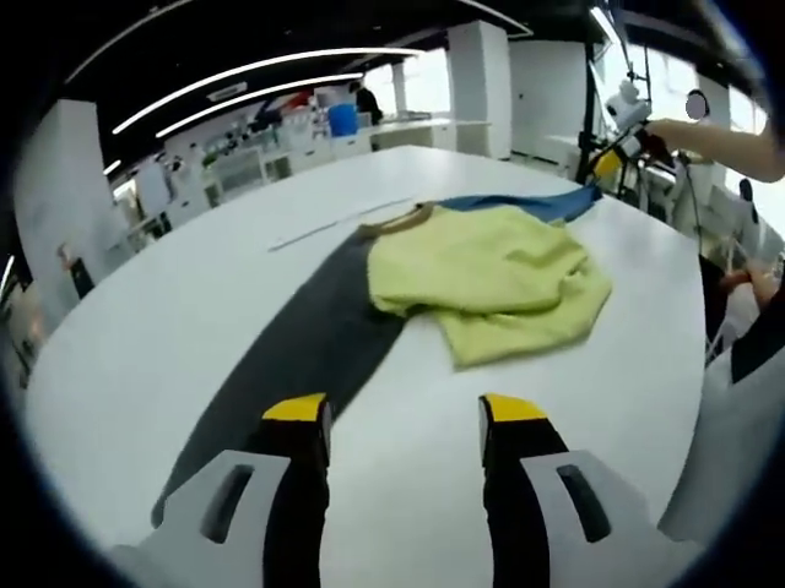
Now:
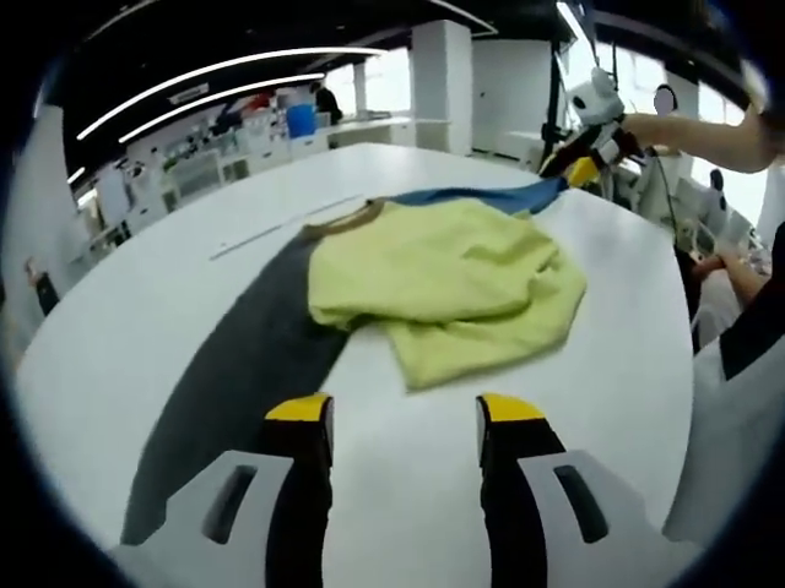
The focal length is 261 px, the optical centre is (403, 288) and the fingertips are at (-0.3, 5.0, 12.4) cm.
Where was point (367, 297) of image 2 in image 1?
[421, 289]
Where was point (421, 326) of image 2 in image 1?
[468, 316]
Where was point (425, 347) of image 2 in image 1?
[470, 334]
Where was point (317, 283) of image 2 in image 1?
[376, 276]
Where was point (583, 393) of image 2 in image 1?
[600, 383]
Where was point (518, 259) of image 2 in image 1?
[552, 262]
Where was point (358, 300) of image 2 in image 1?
[414, 292]
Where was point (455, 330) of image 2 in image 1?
[496, 321]
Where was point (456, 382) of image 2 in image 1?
[497, 364]
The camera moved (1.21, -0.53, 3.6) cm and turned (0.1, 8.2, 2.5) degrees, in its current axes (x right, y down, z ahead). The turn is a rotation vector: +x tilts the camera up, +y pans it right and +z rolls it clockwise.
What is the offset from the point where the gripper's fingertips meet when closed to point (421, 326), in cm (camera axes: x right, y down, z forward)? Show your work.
Match in image 1: (468, 316)
Lens distortion: small
Without the rotation = (468, 316) rotated by (-0.1, -8.2, -2.5) degrees = (431, 314)
Parallax in y = 314 − 326 = -12 px
Pixels from centre = 314 − 288 = 26 px
Depth = (focal length × move down − pixels from centre × move ahead) ÷ parallax = (261 × (-0.53) − 26 × 3.6) ÷ (-12) = (-138.33 − 93.6) ÷ (-12) = -231.93 ÷ (-12) = 19.3 cm
Right of the camera = (x − centre x) × depth ÷ focal length = (421 − 403) × 19.3 ÷ 261 = 1.3 cm
Down from the camera = (y − centre y) × depth ÷ focal length = (326 − 288) × 19.3 ÷ 261 = 2.8 cm
Offset = (right, down, depth) − fingertips = (1.3, 2.8, 19.3) − (-0.3, 5.0, 12.4) = (1.6, -2.2, 6.9) cm
Between the fingers? no
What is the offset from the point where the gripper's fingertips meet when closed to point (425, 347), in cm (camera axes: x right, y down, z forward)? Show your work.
Match in image 1: (470, 334)
Lens distortion: small
Without the rotation = (470, 334) rotated by (-0.1, -8.2, -2.5) degrees = (433, 331)
Parallax in y = 331 − 347 = -16 px
Pixels from centre = 331 − 288 = 43 px
Depth = (focal length × move down − pixels from centre × move ahead) ÷ parallax = (261 × (-0.53) − 43 × 3.6) ÷ (-16) = (-138.33 − 154.8) ÷ (-16) = -293.13 ÷ (-16) = 18.3 cm
Right of the camera = (x − centre x) × depth ÷ focal length = (425 − 403) × 18.3 ÷ 261 = 1.5 cm
Down from the camera = (y − centre y) × depth ÷ focal length = (347 − 288) × 18.3 ÷ 261 = 4.1 cm
Offset = (right, down, depth) − fingertips = (1.5, 4.1, 18.3) − (-0.3, 5.0, 12.4) = (1.8, -0.9, 5.9) cm
Between the fingers? no
